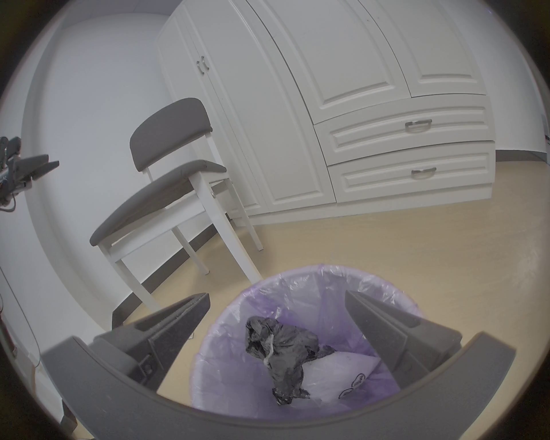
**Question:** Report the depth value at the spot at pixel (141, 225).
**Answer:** about 25.1 centimeters

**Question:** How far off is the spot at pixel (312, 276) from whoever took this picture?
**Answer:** about 18.0 centimeters

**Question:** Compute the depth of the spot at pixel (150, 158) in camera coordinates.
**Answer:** about 48.6 centimeters

